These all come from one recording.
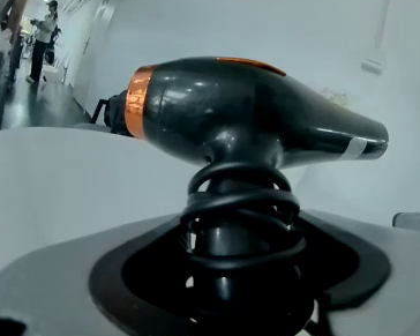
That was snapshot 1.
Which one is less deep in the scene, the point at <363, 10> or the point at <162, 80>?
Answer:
the point at <162, 80>
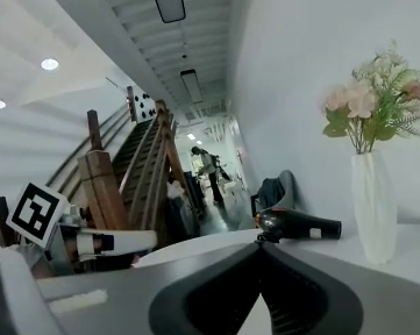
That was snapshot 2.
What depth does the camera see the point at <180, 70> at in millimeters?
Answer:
2638 mm
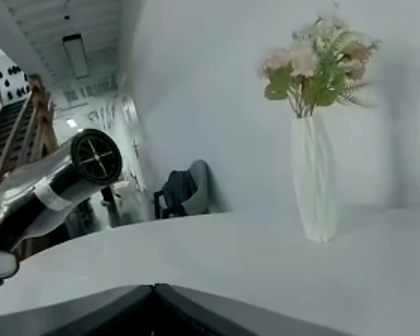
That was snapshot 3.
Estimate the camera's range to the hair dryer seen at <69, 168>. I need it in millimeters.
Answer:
142 mm
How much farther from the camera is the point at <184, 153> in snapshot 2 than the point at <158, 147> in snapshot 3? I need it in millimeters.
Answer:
2240 mm
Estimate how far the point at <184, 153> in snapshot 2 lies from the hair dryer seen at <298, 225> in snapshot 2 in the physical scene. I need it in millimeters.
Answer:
4348 mm
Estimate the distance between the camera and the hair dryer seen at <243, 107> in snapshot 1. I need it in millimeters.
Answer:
97 mm
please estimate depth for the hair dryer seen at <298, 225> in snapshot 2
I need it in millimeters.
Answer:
387 mm
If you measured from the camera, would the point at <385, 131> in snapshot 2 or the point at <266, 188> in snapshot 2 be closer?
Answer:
the point at <385, 131> in snapshot 2
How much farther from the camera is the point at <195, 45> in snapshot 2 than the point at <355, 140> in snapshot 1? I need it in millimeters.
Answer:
1964 mm
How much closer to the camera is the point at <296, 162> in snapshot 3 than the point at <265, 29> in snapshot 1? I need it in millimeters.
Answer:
297 mm
